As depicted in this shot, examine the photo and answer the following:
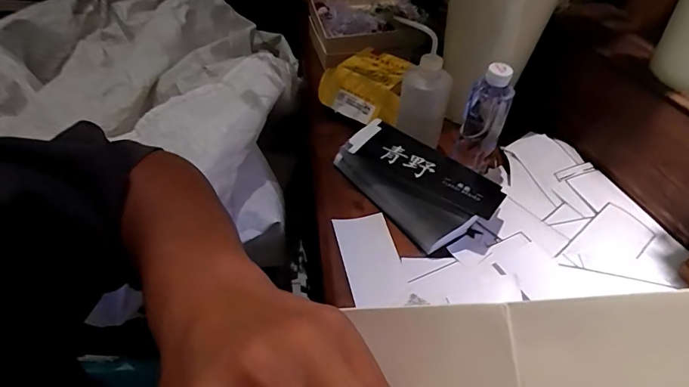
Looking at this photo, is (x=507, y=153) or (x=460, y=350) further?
(x=507, y=153)

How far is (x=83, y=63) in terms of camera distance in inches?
30.12

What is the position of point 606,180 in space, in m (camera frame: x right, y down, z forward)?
(0.403, -0.020, 0.677)

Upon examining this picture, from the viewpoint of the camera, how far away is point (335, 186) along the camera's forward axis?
670 mm

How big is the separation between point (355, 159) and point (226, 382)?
0.505 metres

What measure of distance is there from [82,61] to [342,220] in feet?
1.808

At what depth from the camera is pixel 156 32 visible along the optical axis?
0.696 m

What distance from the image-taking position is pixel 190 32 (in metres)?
0.742

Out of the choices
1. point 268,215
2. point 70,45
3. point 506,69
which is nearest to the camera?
point 506,69

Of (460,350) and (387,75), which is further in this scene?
(387,75)

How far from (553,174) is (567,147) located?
0.205 ft

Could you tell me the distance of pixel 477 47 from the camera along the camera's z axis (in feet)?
2.262

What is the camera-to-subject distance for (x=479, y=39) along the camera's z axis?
67.7 centimetres

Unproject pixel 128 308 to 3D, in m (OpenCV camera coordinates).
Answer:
(-0.325, 0.174, 0.663)

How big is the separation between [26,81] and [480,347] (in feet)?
2.669

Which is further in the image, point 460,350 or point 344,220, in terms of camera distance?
point 344,220

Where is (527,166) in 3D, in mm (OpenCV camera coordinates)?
(285, -42, 686)

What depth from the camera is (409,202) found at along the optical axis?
59.5 centimetres

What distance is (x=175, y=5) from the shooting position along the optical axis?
71.7 centimetres

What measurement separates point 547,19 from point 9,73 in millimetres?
855

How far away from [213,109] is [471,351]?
489 millimetres

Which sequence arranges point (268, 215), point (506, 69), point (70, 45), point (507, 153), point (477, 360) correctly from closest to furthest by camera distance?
1. point (477, 360)
2. point (506, 69)
3. point (268, 215)
4. point (507, 153)
5. point (70, 45)

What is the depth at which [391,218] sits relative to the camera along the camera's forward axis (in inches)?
24.05
